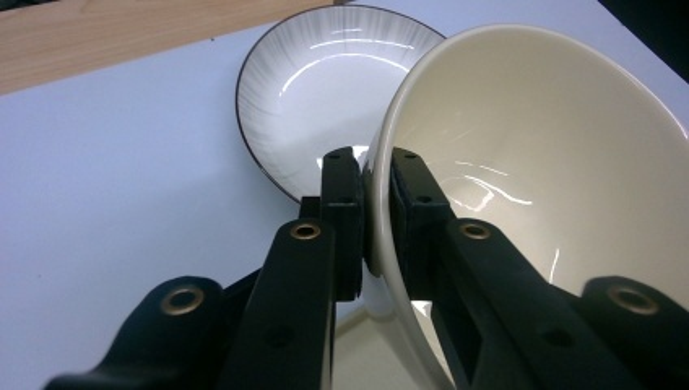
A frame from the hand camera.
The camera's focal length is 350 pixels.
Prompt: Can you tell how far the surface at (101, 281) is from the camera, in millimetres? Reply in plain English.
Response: It's about 192 millimetres away.

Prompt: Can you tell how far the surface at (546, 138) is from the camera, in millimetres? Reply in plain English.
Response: It's about 131 millimetres away.

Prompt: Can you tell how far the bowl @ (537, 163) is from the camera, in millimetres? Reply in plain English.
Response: It's about 138 millimetres away.

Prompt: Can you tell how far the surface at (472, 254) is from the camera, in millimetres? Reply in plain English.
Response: It's about 62 millimetres away.

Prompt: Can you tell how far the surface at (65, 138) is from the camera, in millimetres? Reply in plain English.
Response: It's about 222 millimetres away.

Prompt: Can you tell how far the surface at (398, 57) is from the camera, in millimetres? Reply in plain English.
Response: It's about 278 millimetres away.

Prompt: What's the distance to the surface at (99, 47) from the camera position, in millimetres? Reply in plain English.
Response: About 275 millimetres from the camera.

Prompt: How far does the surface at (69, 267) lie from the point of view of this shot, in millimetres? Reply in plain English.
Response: Somewhere near 192 millimetres.

